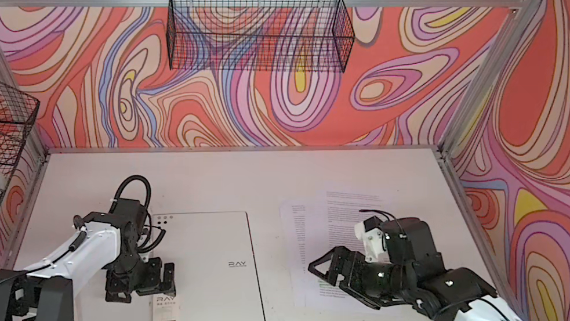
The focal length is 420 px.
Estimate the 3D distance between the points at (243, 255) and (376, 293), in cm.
37.5
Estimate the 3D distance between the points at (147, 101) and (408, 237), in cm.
78.6
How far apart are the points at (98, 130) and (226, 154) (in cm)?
37.7
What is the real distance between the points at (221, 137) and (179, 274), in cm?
45.4
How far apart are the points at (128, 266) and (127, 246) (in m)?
0.074
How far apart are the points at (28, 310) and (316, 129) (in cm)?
93.3
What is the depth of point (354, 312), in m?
0.921
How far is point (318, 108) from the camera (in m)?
1.185
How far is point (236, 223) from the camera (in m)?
1.069
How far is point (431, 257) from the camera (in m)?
0.621
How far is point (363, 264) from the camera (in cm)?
72.2
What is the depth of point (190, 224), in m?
1.064
